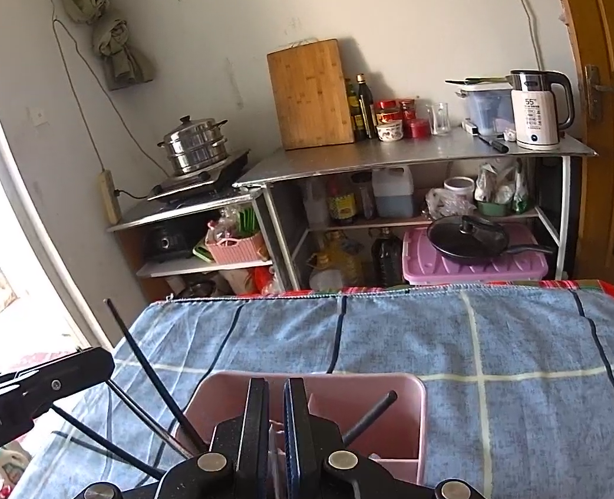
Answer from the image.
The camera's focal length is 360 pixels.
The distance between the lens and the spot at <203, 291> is 160.9 centimeters.
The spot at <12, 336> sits 230.9 centimeters from the camera.
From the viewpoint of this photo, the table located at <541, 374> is 30.9 centimeters away.
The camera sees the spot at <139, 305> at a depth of 156.1 centimeters.
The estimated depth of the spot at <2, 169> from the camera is 99.2 centimeters.
